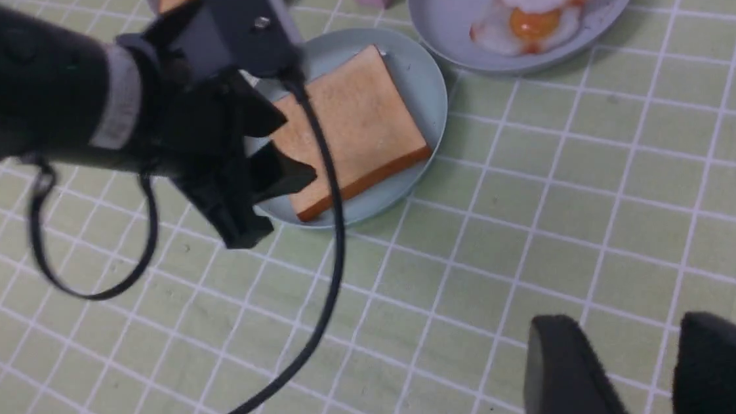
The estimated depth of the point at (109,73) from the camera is 0.275 m.
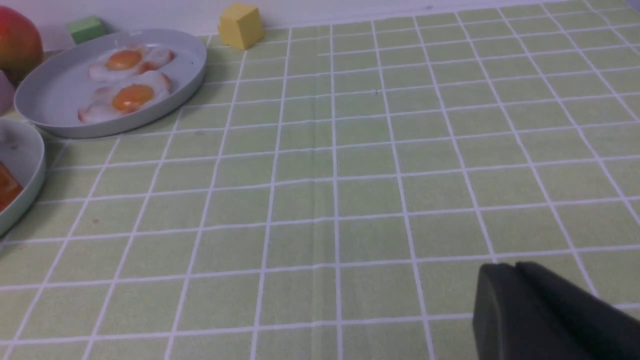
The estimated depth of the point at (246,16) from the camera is 0.489 m.
